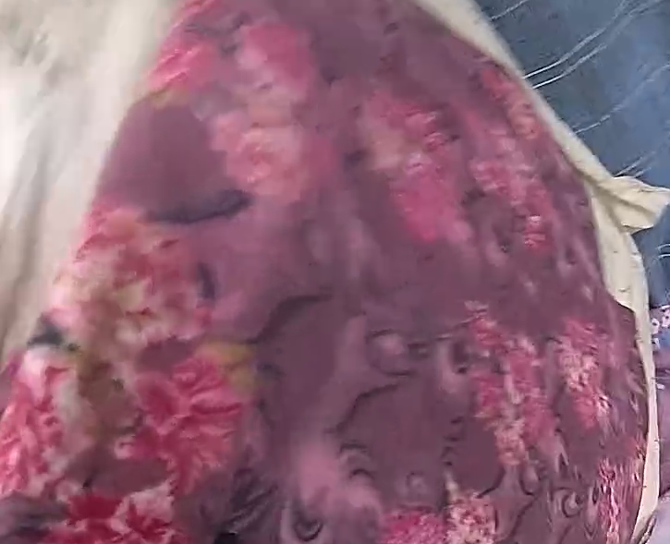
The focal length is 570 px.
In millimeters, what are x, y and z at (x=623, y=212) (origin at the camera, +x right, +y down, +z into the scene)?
(303, -77, 539)

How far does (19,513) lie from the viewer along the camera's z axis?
73 millimetres

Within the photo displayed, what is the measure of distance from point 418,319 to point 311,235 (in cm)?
4.6

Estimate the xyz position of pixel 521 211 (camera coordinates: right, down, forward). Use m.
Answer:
(0.078, -0.028, 0.228)

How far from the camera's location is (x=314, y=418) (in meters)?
0.126

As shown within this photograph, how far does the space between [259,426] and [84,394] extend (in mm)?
37

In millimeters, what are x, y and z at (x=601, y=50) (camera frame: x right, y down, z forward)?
(251, -210, 451)

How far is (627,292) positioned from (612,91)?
18.9cm

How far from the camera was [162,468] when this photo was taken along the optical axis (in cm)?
9.0

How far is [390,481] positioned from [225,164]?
0.291ft

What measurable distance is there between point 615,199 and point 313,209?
1.606ft

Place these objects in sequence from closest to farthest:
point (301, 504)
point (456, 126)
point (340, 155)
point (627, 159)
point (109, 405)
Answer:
point (109, 405) < point (301, 504) < point (340, 155) < point (456, 126) < point (627, 159)

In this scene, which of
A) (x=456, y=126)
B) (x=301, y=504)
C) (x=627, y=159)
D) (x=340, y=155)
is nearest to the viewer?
(x=301, y=504)

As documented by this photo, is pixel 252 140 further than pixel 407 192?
No

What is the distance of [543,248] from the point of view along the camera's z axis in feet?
0.772

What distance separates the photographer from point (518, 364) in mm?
198

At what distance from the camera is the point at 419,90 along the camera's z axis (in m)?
0.208

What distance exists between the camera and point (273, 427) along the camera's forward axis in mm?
114

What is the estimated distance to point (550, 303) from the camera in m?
0.228

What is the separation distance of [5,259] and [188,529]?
0.071 metres

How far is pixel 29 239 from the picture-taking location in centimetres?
11.4

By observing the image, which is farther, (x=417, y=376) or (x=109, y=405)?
(x=417, y=376)

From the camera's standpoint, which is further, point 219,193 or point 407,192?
point 407,192
